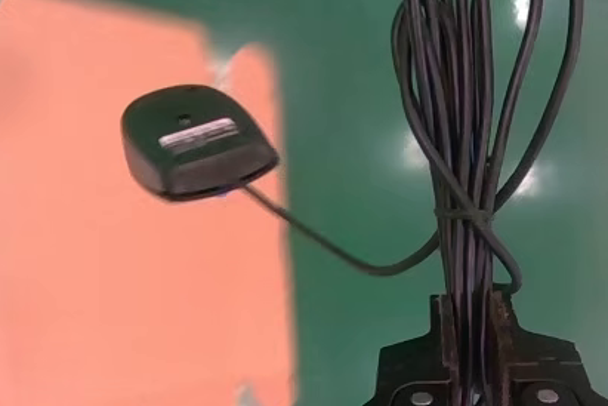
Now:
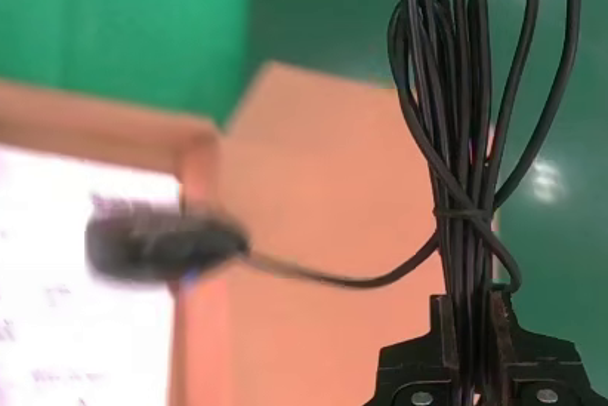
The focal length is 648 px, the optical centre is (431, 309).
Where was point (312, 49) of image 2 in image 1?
out of view
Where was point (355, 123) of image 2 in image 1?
[123, 46]
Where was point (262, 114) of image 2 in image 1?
[14, 32]
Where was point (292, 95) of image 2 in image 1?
[47, 14]
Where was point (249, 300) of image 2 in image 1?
[12, 216]
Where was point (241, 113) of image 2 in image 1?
out of view
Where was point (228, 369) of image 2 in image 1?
out of view
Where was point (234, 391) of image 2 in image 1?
[2, 306]
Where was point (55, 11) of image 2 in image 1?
out of view
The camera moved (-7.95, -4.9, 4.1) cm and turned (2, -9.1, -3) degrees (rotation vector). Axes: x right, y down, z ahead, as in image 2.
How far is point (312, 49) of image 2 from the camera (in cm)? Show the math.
Same point in image 1: out of view, so can't triangulate
Depth ≈ 49.1 cm
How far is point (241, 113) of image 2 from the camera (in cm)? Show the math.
Same point in image 1: out of view, so can't triangulate
Depth ≈ 39.3 cm
